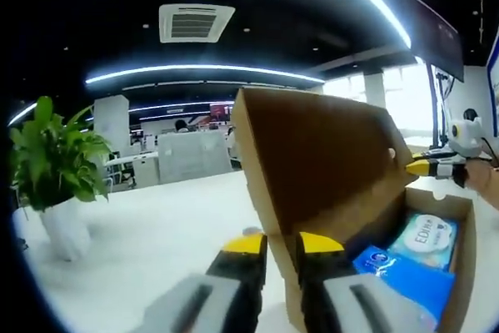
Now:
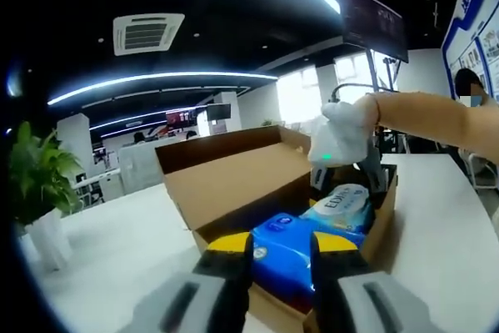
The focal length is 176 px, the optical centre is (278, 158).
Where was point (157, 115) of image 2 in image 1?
[199, 105]
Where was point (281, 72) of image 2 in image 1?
[329, 76]
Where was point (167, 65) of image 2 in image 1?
[214, 57]
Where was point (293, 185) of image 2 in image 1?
[382, 213]
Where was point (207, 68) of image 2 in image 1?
[254, 65]
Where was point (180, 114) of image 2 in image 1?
[224, 107]
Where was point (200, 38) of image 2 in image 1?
[250, 34]
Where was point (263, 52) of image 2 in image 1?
[313, 54]
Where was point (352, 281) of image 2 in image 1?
on the gripper
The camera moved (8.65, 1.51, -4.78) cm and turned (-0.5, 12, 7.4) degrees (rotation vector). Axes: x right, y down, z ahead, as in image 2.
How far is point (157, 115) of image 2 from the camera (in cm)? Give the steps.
Match in image 1: (199, 105)
Lens distortion: too large to triangulate
Depth by eye ~ 481.8 cm
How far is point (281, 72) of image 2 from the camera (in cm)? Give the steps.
Match in image 1: (329, 76)
Lens distortion: too large to triangulate
Depth by eye ~ 502.1 cm
